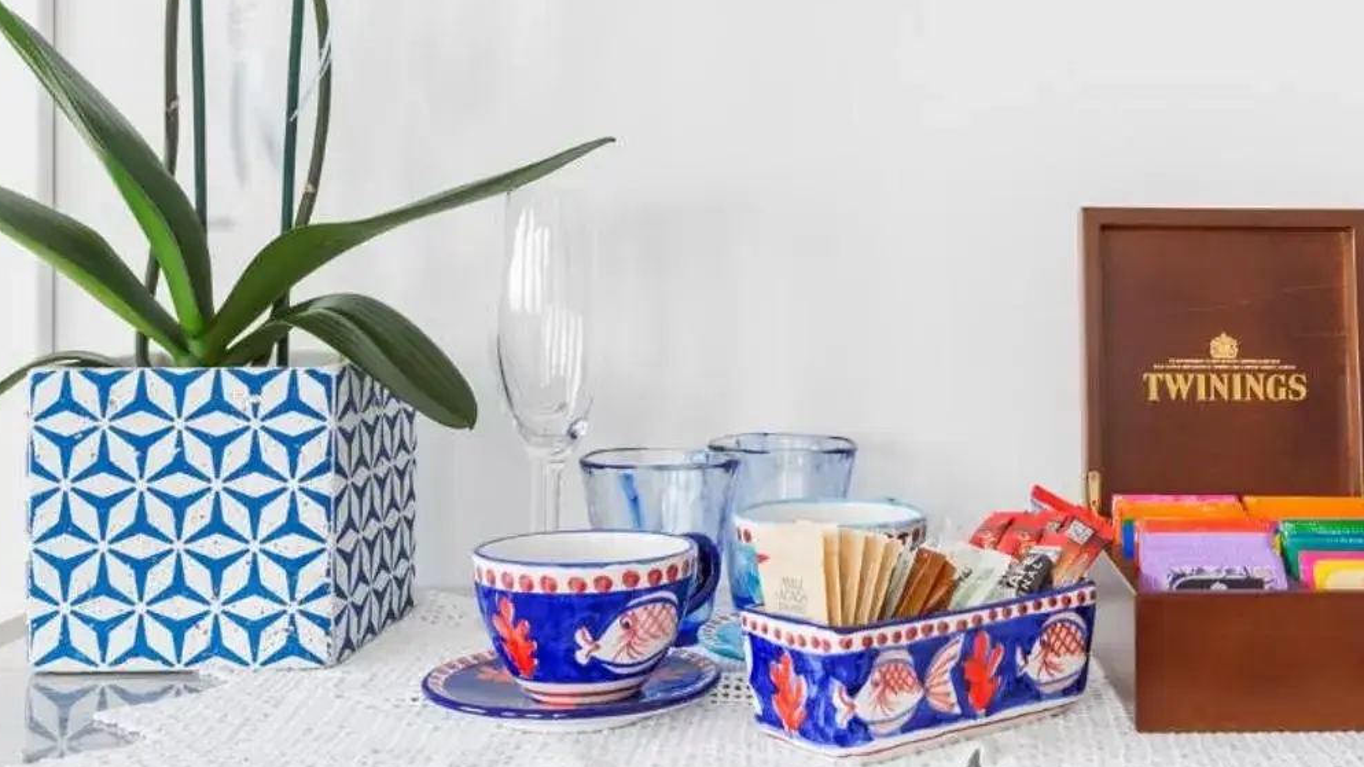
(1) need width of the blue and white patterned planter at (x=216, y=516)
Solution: 0.131 metres
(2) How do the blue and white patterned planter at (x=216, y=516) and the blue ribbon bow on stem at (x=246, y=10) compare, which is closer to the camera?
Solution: the blue and white patterned planter
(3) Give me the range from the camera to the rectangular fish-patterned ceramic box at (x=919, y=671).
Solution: 0.783 metres
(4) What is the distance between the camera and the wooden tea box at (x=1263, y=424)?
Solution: 1.067 metres
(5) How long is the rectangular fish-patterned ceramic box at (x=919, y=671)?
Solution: 0.132 metres
